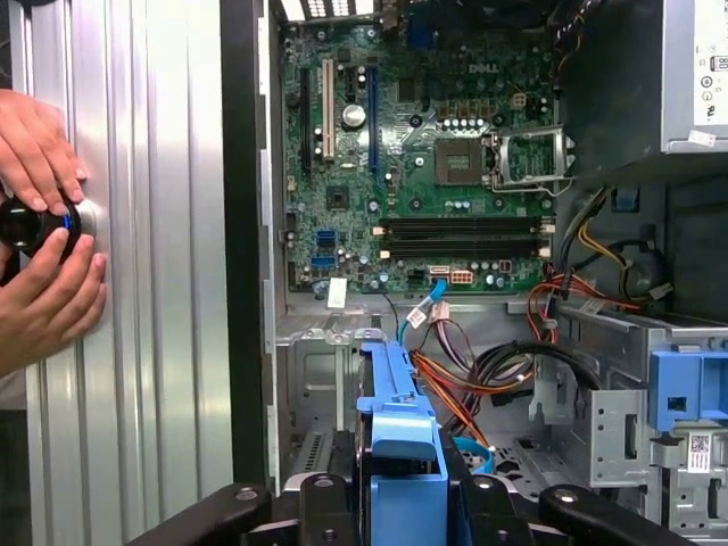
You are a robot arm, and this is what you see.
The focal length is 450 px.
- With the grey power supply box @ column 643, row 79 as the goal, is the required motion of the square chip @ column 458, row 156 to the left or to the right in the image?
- Right
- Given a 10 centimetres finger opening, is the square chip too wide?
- No
